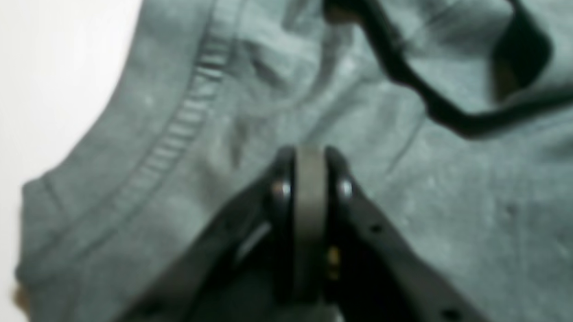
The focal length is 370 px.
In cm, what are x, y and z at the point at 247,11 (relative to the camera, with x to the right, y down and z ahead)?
(-1.4, -5.6, 14.6)

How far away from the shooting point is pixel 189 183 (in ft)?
0.426

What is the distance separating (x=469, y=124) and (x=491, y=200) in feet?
0.103

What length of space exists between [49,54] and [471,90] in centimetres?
16.1

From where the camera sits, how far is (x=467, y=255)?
0.136 meters

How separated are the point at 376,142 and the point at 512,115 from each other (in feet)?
0.193

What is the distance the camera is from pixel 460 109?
0.475ft

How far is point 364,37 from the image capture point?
148 millimetres

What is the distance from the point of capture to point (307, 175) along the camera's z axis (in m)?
0.098

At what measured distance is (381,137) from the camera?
0.460ft

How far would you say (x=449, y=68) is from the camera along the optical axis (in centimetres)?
14.9

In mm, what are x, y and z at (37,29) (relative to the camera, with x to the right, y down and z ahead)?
(-93, -49, 147)

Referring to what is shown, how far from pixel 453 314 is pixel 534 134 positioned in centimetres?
11.6

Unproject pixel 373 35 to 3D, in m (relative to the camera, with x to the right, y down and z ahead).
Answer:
(0.034, -0.049, 0.150)

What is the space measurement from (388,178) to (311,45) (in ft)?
0.194

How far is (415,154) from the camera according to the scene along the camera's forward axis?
14.1cm

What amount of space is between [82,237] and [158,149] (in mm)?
37

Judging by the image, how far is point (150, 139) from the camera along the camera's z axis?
0.133 m
